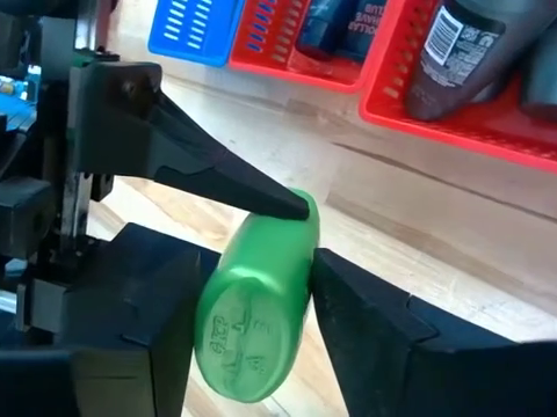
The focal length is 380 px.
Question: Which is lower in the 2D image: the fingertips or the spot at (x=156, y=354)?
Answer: the spot at (x=156, y=354)

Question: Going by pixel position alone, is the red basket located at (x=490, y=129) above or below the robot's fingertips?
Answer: above

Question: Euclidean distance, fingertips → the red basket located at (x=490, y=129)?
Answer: 7.0 inches

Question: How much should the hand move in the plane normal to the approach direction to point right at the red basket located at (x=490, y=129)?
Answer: 5.3 inches right, 0.9 inches up

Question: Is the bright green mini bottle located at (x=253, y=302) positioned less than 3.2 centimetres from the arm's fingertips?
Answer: yes

